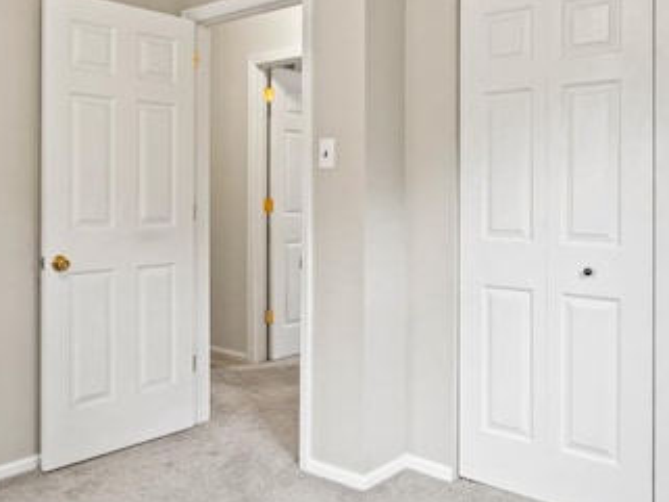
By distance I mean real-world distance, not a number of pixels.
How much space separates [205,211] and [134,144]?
0.55m

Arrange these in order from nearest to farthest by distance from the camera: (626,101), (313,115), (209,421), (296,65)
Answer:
(626,101) < (313,115) < (209,421) < (296,65)

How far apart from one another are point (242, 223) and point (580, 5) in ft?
9.49

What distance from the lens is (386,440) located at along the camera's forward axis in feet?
9.96

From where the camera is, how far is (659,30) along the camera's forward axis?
240 centimetres

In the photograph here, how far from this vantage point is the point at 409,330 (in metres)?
3.11

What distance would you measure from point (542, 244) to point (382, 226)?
2.09 feet

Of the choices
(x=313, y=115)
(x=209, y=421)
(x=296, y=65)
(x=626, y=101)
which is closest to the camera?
(x=626, y=101)

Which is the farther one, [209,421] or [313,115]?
[209,421]

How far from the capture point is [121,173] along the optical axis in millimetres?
3229

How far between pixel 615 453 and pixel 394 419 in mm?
875

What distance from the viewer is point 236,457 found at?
3252 millimetres

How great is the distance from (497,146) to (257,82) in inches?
95.7

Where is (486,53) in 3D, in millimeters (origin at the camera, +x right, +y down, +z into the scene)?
(603, -787, 2807)

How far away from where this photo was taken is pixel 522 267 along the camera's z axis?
2.79 meters

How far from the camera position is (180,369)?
3567mm

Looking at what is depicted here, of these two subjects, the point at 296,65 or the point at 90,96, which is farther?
the point at 296,65

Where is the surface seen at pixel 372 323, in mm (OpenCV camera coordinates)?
(151, 291, 2928)

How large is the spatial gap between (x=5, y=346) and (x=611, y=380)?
2.40 metres

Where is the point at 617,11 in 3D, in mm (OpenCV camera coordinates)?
(999, -847, 2491)

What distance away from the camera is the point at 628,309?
2546 mm

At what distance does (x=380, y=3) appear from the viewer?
9.45ft

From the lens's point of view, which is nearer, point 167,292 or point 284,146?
point 167,292
